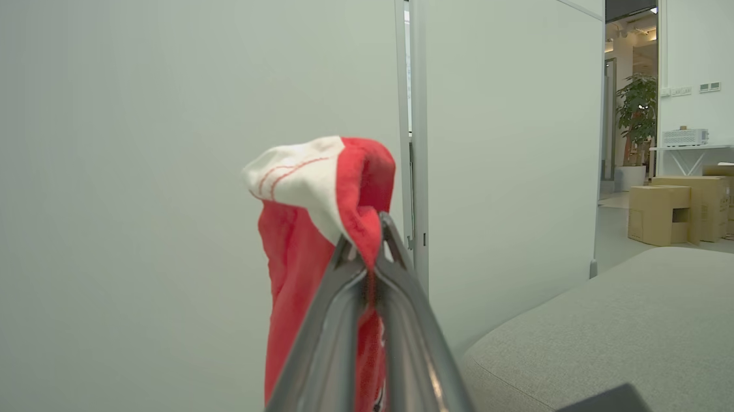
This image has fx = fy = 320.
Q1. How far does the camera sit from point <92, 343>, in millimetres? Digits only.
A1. 480

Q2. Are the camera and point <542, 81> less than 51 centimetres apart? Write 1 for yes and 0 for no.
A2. 0

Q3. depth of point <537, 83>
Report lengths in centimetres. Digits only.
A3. 104.6

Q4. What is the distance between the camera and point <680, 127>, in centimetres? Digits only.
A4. 307.4

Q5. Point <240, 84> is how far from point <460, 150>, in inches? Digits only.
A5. 23.3

